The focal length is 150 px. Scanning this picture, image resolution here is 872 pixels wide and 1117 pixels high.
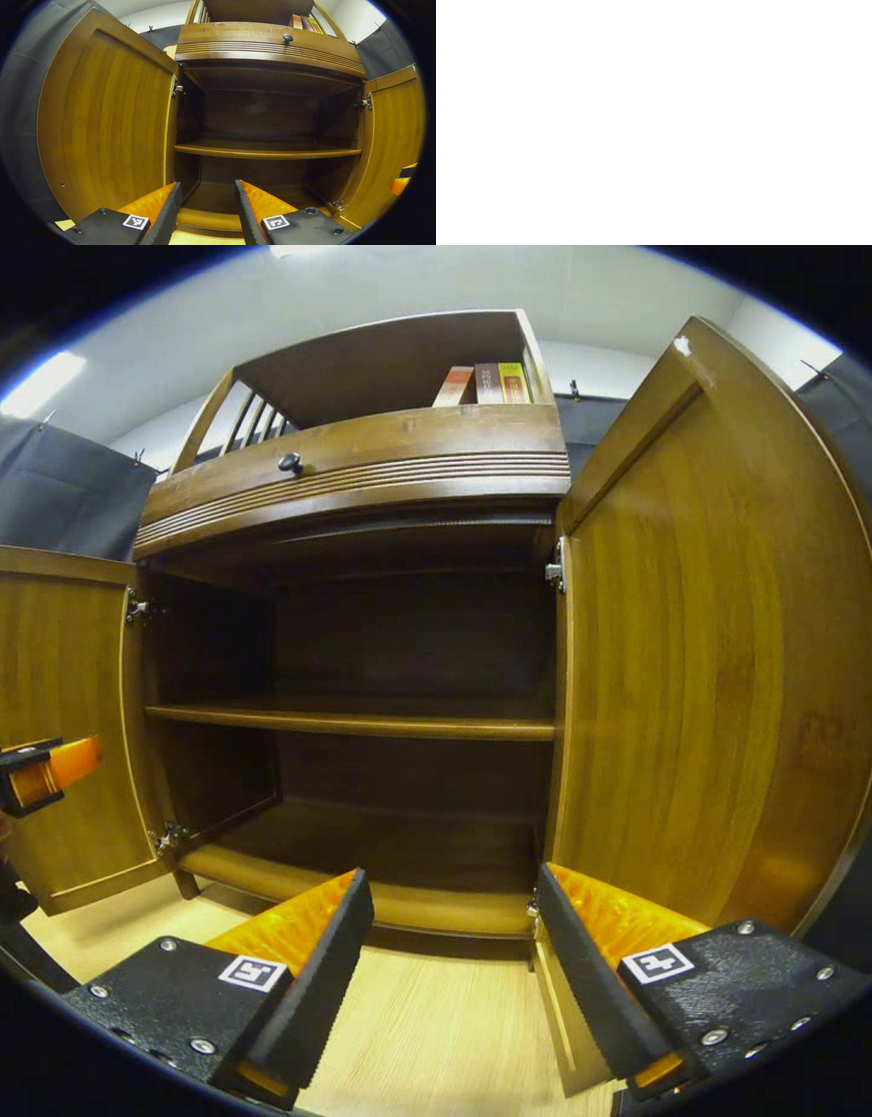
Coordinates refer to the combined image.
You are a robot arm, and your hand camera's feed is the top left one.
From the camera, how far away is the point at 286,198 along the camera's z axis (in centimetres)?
49.7

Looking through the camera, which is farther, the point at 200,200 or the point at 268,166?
the point at 268,166

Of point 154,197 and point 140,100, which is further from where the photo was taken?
point 140,100

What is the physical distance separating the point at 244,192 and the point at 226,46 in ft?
1.087

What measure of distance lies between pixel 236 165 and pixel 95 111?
2.112 ft

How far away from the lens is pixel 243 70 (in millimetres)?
327

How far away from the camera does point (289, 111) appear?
63.1 cm

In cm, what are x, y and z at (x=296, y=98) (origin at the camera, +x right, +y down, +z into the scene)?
(39.0, -13.0, 62.3)

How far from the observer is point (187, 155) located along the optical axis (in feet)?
1.571

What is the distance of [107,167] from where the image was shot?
0.517ft

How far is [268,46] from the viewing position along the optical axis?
287mm

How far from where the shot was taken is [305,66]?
279 mm

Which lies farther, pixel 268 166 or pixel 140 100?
pixel 268 166

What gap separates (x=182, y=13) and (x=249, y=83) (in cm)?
114.1

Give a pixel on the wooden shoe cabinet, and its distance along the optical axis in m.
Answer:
(267,49), 0.287 m

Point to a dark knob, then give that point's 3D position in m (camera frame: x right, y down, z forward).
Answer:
(288, 37), at (0.176, -0.230, 0.262)

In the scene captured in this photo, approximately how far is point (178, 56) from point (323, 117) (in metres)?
0.657

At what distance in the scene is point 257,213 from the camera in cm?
8.6

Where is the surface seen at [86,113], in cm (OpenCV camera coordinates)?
(-16.1, -1.0, 12.2)
